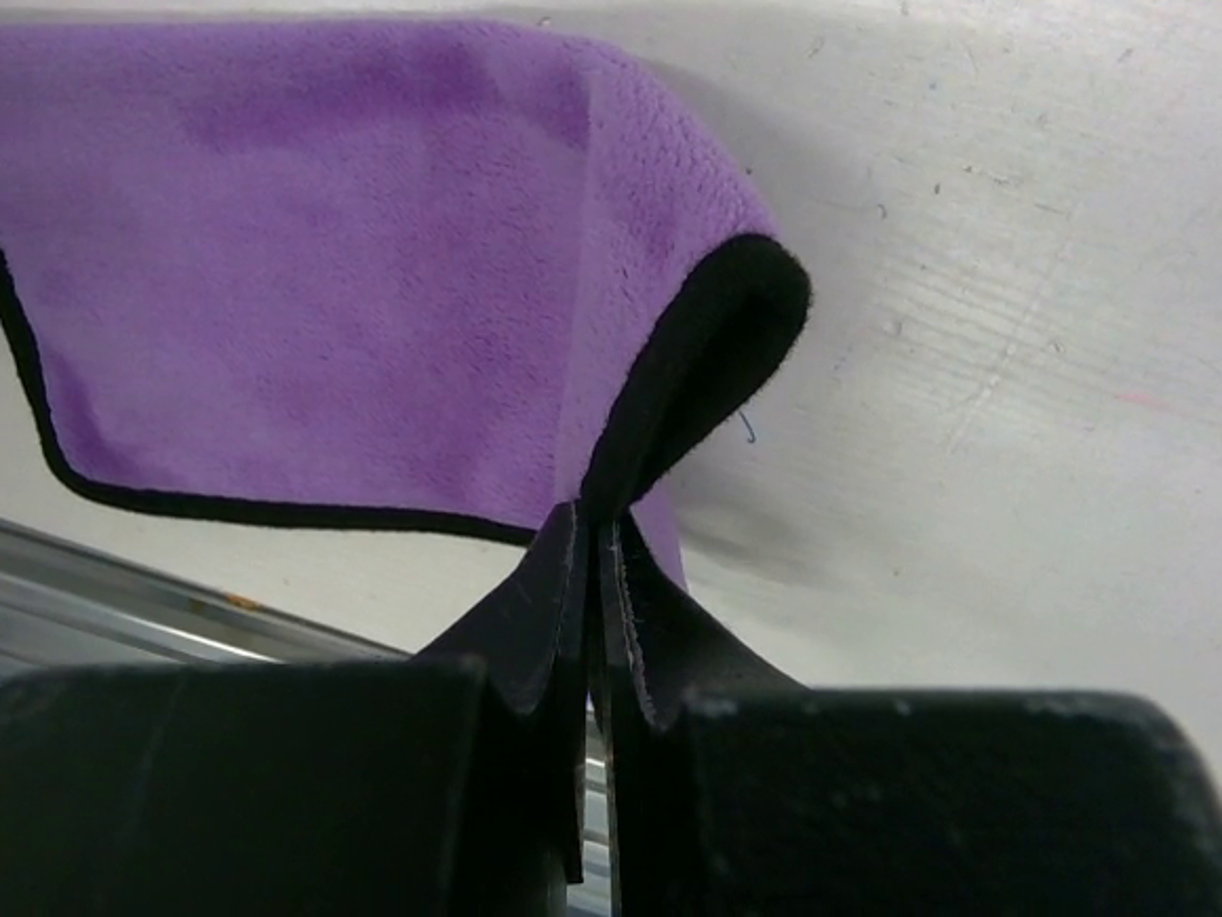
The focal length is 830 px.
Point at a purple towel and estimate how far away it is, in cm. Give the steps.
Pixel: (439, 275)
Edges: (360, 22), (360, 525)
Apparent size = 525 - 22 = 503 px
Actual size: about 15.2 cm
Depth = focal length * actual size / apparent size = 830 * 15.2 / 503 = 25.1 cm
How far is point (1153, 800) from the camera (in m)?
0.031
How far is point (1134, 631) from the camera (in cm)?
24.9
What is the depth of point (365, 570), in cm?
29.4
